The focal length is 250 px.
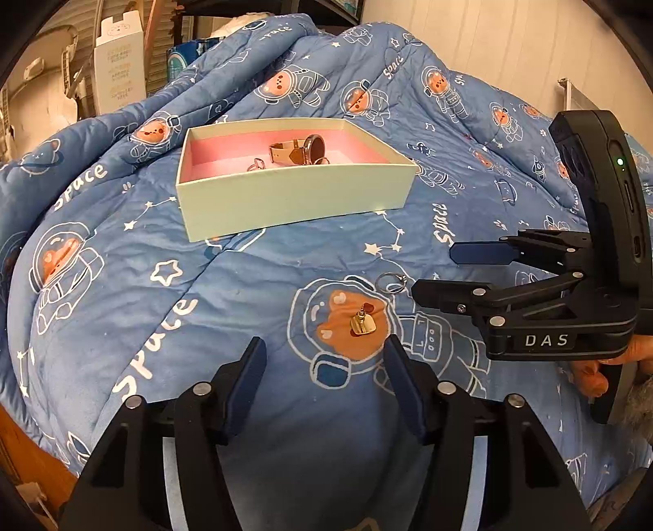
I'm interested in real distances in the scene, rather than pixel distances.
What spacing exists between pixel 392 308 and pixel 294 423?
0.090 m

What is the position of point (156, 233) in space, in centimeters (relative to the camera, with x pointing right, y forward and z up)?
(-13.0, 15.9, 3.2)

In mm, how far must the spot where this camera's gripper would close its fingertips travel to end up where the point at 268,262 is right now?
66

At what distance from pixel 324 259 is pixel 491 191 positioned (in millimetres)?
312

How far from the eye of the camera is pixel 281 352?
12.0cm

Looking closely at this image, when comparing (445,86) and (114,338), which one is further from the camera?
(445,86)

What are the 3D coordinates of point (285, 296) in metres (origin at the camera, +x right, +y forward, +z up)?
(-0.024, 0.145, -0.012)

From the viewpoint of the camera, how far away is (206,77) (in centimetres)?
24.5

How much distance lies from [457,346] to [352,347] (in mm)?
67

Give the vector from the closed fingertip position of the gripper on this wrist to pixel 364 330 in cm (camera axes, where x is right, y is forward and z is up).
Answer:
(2.1, 0.6, 0.4)

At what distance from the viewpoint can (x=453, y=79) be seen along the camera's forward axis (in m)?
0.395

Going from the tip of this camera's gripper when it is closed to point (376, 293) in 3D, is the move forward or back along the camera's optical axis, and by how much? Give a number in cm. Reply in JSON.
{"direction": "forward", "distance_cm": 2.6}

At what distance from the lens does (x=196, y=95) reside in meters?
0.241

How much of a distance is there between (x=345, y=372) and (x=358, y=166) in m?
0.145

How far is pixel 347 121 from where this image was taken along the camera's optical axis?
27.6cm

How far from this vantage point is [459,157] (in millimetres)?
390

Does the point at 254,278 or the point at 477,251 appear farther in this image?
the point at 477,251

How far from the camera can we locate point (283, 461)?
3.19 inches

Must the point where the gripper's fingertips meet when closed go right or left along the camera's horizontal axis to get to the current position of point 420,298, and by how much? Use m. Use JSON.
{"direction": "right", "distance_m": 0.059}

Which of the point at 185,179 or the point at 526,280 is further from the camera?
the point at 526,280

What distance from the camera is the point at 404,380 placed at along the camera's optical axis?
8.5cm

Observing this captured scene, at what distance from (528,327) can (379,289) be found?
0.098 m

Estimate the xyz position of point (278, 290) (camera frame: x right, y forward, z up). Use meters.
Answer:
(-0.029, 0.147, -0.009)

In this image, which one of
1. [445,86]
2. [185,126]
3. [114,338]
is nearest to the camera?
[114,338]

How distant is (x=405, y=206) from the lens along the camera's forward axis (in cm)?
23.4

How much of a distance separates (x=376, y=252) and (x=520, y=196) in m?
0.331

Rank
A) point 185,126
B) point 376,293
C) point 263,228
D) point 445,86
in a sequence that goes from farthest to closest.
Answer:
point 445,86 → point 185,126 → point 263,228 → point 376,293
